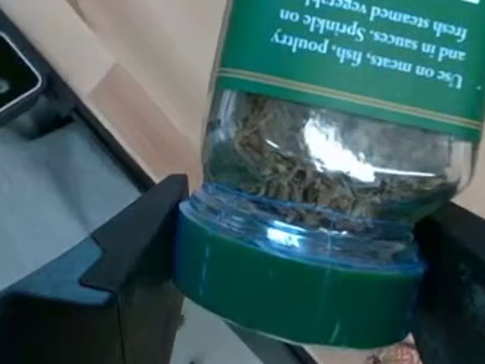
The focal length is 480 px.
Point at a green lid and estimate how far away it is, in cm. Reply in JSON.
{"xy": [299, 301], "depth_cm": 6.8}
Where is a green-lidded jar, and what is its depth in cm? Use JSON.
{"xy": [368, 0], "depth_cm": 7.0}
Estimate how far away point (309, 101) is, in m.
0.071
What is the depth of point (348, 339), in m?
0.069
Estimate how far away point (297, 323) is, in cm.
6.8
